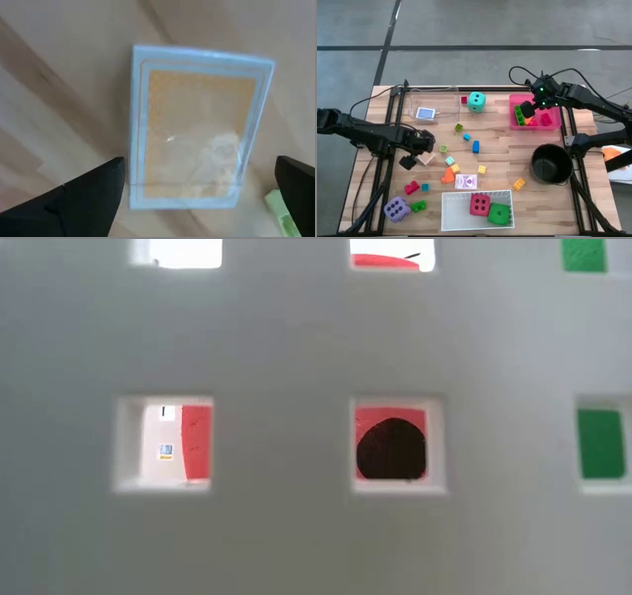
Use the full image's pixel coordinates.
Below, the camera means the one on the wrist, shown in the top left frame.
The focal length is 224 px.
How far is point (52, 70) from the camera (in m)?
0.110
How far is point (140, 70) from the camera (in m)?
0.099
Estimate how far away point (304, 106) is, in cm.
13.8
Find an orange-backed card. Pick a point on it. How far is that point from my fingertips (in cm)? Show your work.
Where the fingertips would meet: pixel (202, 164), depth ≈ 11.0 cm
Orange-backed card: pixel (197, 127), depth ≈ 11.8 cm
Forward = object depth - fingertip depth = 11.8 - 11.0 = 0.8 cm
Right of the fingertips ≈ -0.2 cm
Down from the fingertips ≈ -1.8 cm
Distance = √(forward² + right² + down²) = √(0.8² + (-0.2)² + (-1.8)²) = 2.0 cm
